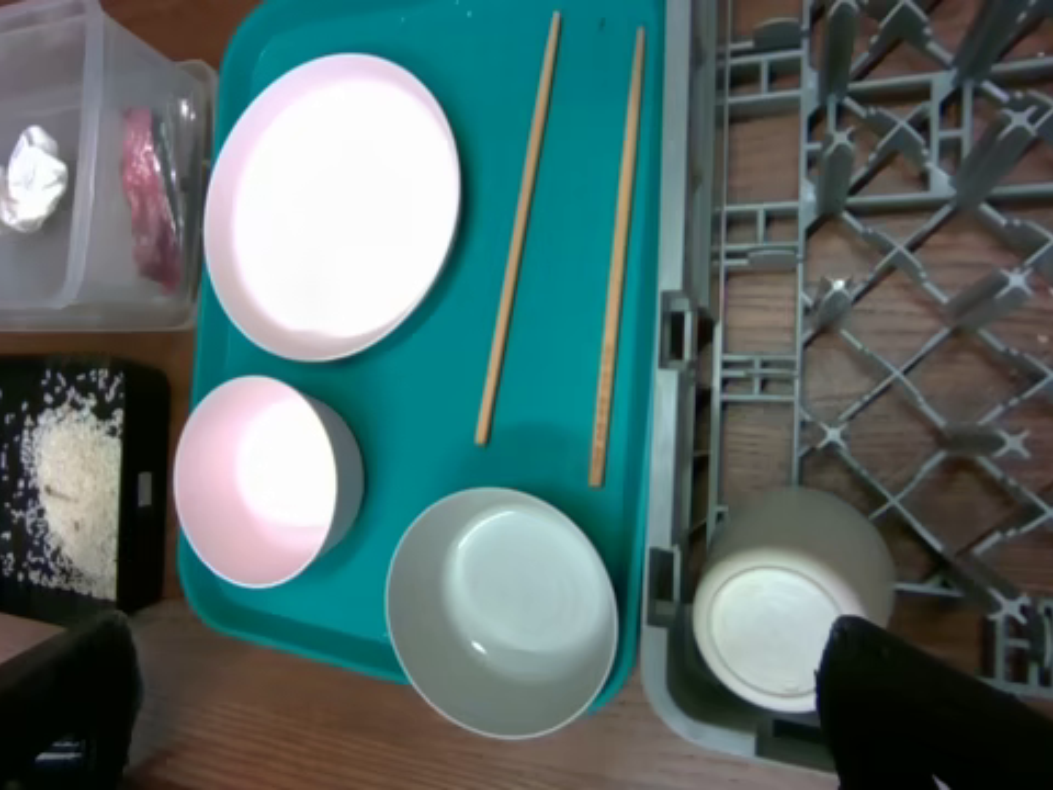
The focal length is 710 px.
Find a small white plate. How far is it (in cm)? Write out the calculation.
Position in the image: (334, 178)
Edge pixels: (332, 55), (332, 358)
Size in the image = 358 − 55 = 303 px
Actual size ≈ 18.3 cm
Distance from the camera = focal length × actual size / size in the image = 710 × 18.3 / 303 = 42.9 cm
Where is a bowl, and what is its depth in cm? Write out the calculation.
Position in the image: (270, 475)
Edge pixels: (218, 576), (307, 397)
Size in the image = √((307 − 218)² + (576 − 397)²) = 200 px
Actual size ≈ 12.0 cm
Distance from the camera = focal length × actual size / size in the image = 710 × 12.0 / 200 = 42.6 cm
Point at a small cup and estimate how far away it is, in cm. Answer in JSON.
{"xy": [801, 571], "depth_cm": 22.6}
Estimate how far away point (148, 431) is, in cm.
48.4
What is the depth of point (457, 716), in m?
0.346
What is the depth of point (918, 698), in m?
0.074
